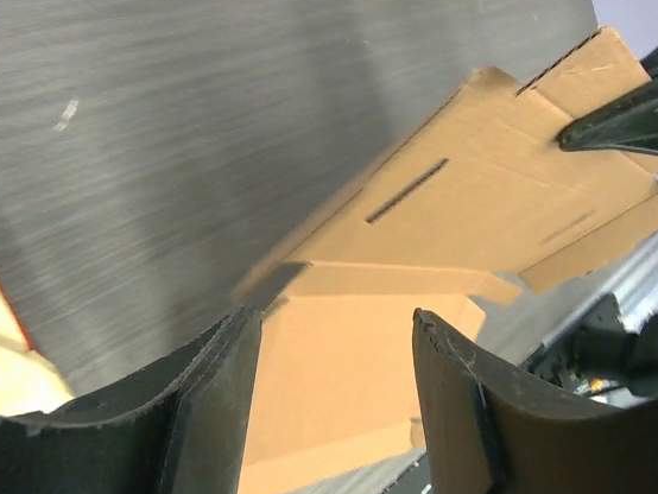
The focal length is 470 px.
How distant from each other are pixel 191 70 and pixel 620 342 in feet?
1.697

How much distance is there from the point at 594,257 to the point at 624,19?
0.473m

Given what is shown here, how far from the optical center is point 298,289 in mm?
257

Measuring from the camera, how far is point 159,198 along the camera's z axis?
0.324 metres

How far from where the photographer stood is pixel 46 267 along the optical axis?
288 millimetres

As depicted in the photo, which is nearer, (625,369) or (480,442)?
(480,442)

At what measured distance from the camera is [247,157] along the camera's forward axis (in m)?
0.359

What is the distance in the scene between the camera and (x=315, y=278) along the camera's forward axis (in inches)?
10.00

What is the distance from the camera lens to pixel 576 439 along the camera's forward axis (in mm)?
46

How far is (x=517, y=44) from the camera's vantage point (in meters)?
0.539

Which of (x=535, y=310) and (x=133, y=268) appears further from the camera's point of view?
(x=535, y=310)

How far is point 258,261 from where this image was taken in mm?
357

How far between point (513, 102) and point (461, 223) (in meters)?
0.095

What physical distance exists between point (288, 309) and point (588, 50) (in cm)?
18.9

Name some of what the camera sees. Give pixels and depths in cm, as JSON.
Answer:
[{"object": "cardboard", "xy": [475, 198], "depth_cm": 23.1}]

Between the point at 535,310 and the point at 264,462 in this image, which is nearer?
the point at 264,462

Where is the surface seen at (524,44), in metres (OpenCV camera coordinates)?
(0.231, -0.240, 0.547)

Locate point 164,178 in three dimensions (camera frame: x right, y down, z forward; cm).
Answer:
(-11.3, -4.7, 32.7)
